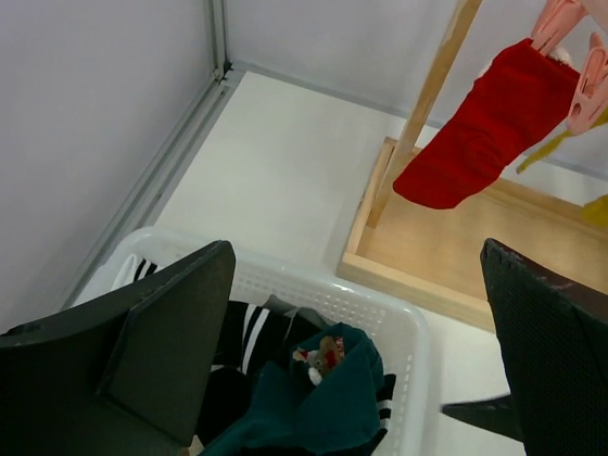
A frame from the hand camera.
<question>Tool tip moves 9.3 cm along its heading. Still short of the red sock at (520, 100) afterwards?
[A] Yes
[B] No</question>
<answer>A</answer>
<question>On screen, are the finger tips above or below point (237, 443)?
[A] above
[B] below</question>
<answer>A</answer>
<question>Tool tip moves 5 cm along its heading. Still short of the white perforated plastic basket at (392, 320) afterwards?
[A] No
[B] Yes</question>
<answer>B</answer>
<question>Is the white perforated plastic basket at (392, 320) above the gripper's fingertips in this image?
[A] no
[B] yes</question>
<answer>A</answer>
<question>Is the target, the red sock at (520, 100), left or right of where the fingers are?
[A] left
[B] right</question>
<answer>B</answer>
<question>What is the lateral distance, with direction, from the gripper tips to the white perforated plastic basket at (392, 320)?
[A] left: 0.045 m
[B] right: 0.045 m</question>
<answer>B</answer>
